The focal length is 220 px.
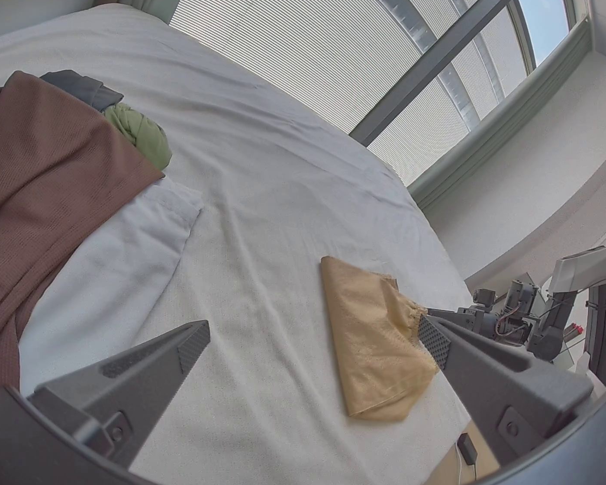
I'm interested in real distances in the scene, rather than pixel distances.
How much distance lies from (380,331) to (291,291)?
14.5cm

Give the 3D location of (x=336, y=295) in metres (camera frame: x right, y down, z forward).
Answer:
(0.052, 0.083, 0.351)

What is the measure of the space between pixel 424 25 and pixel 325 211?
145.1 centimetres

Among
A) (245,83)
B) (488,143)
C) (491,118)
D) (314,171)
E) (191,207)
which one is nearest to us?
(191,207)

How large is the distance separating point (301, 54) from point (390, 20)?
578mm

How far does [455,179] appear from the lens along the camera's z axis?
1.711 metres

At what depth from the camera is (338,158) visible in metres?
0.839

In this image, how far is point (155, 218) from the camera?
0.716 feet

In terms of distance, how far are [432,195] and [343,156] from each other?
54.25 inches

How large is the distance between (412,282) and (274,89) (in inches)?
39.36

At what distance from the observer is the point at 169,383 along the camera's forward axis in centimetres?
6.3

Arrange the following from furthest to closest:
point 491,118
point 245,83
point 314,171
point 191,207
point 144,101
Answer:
point 491,118 → point 245,83 → point 314,171 → point 144,101 → point 191,207

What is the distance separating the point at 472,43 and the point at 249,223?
5.919 feet

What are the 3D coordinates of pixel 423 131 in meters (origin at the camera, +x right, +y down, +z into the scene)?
(0.914, -0.813, 1.416)

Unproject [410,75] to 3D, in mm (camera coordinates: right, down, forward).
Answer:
(706, -1067, 1117)

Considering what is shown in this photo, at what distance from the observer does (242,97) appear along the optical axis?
60.4 centimetres

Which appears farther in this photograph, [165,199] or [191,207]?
[191,207]

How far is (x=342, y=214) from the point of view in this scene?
0.564 m

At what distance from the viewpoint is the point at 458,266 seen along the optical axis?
1.743 metres

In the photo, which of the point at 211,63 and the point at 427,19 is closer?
the point at 211,63

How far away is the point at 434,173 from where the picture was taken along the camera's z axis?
1643mm

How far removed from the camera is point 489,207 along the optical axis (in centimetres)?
158.1

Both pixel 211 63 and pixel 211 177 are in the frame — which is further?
pixel 211 63
